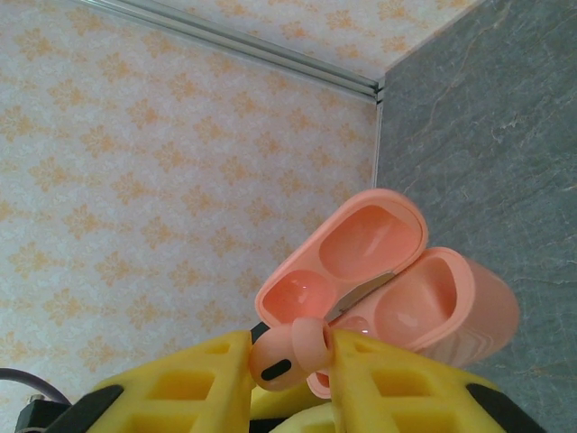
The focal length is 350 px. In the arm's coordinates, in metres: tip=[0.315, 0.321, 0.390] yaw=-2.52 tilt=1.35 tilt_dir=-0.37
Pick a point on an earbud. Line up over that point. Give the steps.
Earbud: pixel (302, 341)
Where the gripper would land: (293, 346)
Offset right in the image ~ 0.012 m
Offset up in the image ~ -0.001 m
Image right, in the arm's axes = (cos(yaw), sin(yaw)) = (cos(-2.52), sin(-2.52)) = (-0.813, -0.582)
Image up, in the arm's axes = (-sin(yaw), cos(yaw)) = (0.582, -0.813)
Move = offset right * image right + offset up * image up = 0.012 * (-0.813, -0.582) + (-0.001) * (0.582, -0.813) = (-0.010, -0.006) m
New position = tip + move = (0.315, 0.321) + (-0.010, -0.006) = (0.305, 0.315) m
Distance to move = sqrt((-0.010)**2 + (-0.006)**2) = 0.012 m
Lined up already (within 0.02 m)? 0.012 < 0.02, so yes
